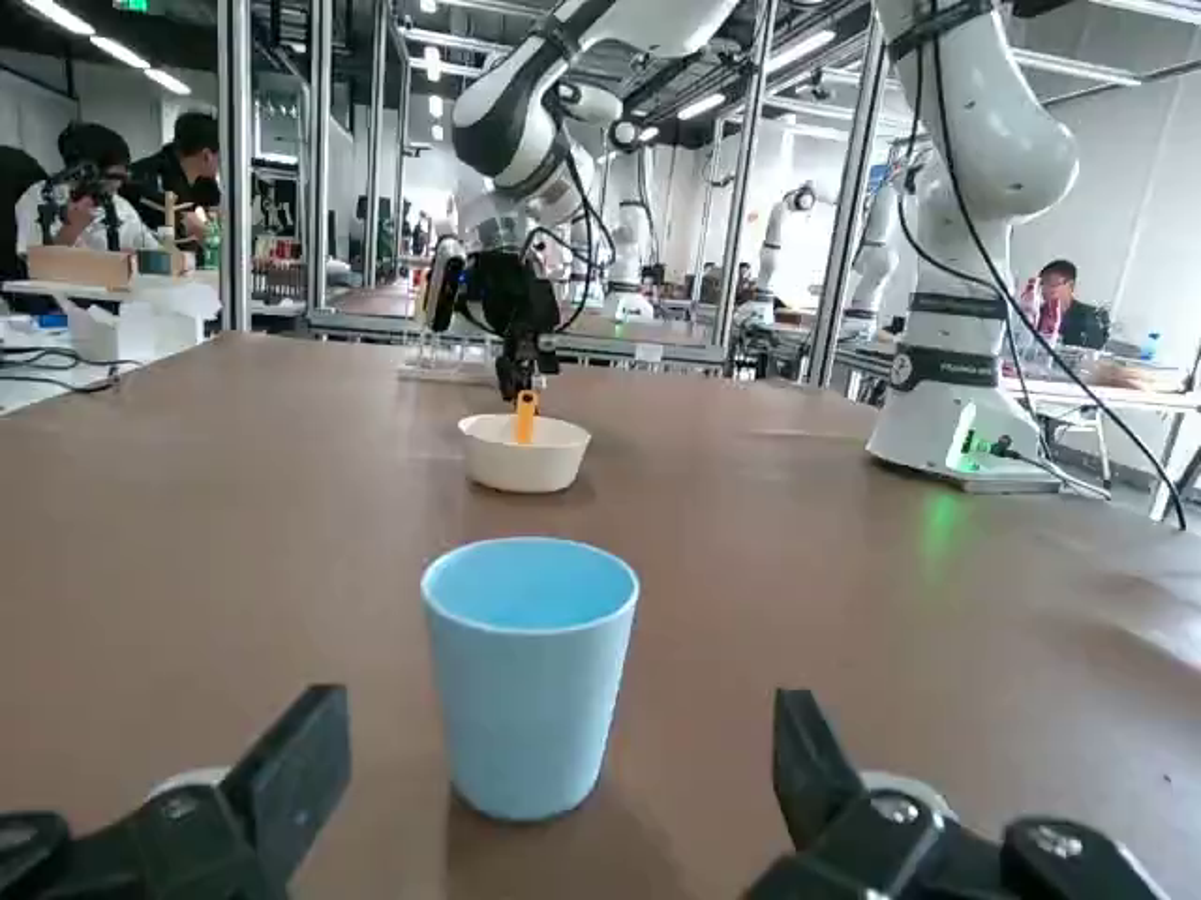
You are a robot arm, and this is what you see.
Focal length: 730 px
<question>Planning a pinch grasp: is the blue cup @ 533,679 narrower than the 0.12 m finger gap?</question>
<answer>yes</answer>
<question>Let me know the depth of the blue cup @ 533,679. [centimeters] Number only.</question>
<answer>23.7</answer>
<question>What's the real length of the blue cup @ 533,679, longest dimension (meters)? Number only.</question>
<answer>0.104</answer>
